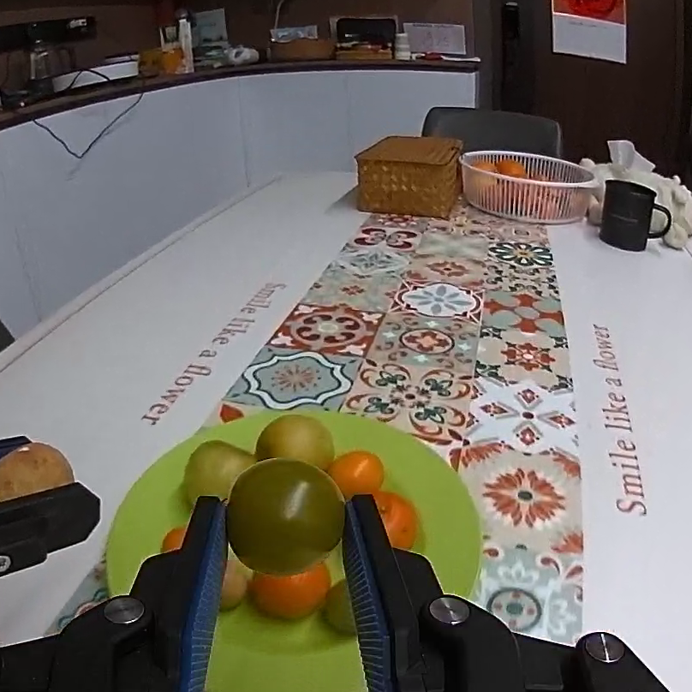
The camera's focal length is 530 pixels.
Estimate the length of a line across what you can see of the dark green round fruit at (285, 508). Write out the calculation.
True span ≈ 2.7 cm
Opposite edges: (285, 458), (285, 574)
Span in the image = 574 - 458 = 116 px
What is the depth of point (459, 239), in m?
0.717
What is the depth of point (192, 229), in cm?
84.9
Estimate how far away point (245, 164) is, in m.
1.958
